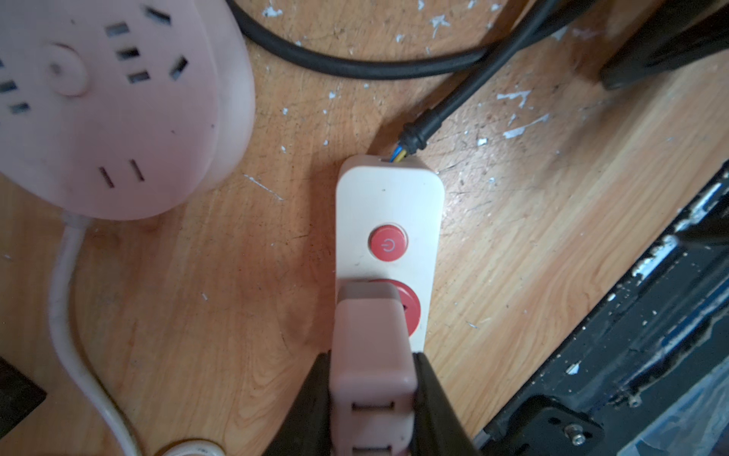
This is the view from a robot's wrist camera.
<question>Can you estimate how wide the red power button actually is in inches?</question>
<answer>0.6 inches</answer>
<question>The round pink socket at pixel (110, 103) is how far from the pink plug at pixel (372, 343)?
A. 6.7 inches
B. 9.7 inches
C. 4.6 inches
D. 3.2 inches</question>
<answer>C. 4.6 inches</answer>
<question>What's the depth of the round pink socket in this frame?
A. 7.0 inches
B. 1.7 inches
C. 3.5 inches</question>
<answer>C. 3.5 inches</answer>
